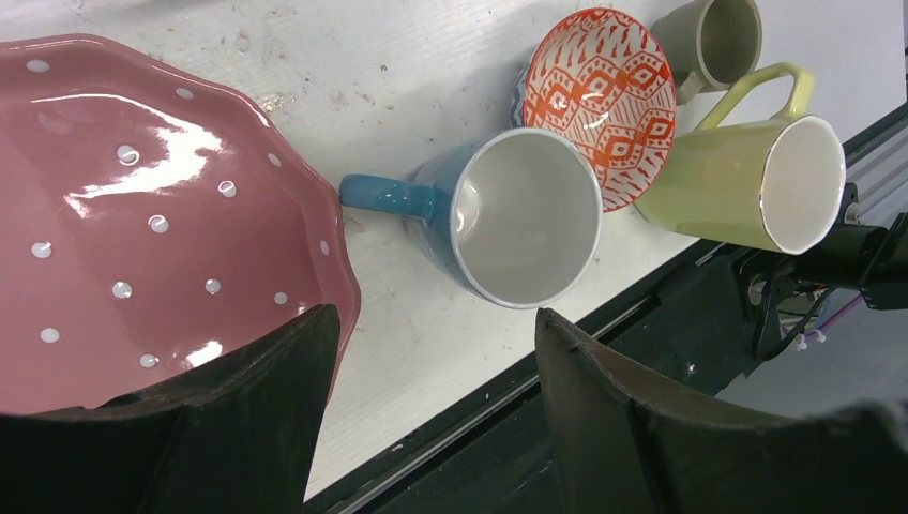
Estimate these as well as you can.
If you counted objects on each side of the photo's vertical midline, which side's count, left or right, would include the pink dotted plate seen at (171, 230)? Answer: Left
Would rotating the camera to the right push the pink dotted plate seen at (171, 230) further from the centre of view? Answer: Yes
